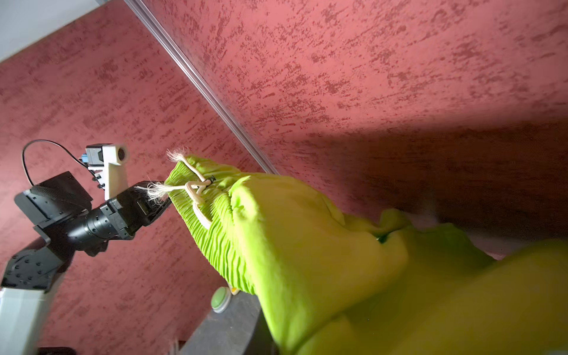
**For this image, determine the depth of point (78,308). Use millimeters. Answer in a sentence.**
From the viewpoint of this photo, point (78,308) is 654mm away.

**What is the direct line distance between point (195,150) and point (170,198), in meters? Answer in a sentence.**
A straight line from point (195,150) to point (170,198) would be 0.491m long.

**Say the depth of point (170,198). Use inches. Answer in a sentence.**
The range from the camera to point (170,198) is 13.4in.

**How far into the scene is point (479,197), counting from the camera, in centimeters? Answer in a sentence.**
From where the picture was taken, point (479,197) is about 30.5cm away.

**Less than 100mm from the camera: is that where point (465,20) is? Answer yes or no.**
no

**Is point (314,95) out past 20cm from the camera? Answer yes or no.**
yes

